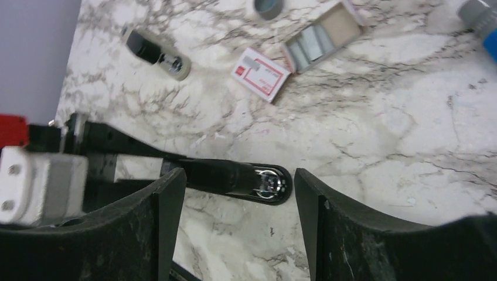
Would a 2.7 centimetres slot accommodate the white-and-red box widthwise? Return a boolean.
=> False
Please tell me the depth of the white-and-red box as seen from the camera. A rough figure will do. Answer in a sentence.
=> In this image, the depth of the white-and-red box is roughly 28 centimetres.
